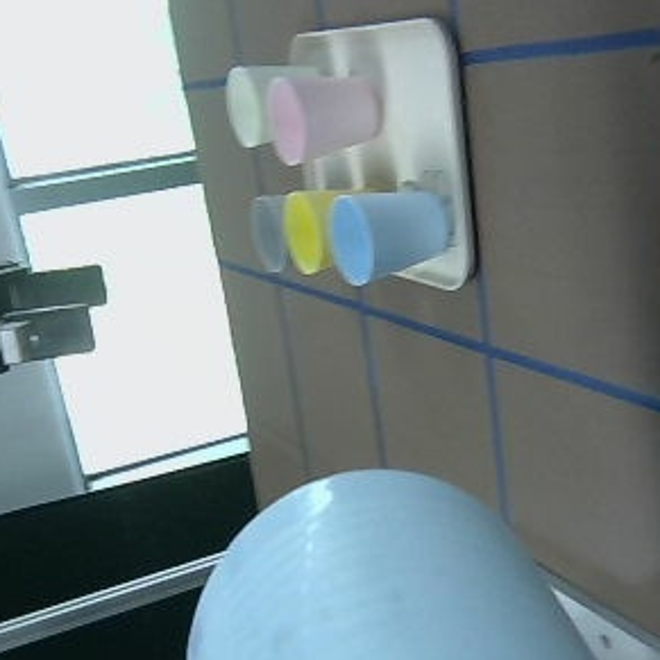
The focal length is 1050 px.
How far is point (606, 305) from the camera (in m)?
0.744
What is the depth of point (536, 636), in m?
0.134
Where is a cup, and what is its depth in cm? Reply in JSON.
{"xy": [323, 114], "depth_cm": 93.1}
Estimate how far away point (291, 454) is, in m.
1.473
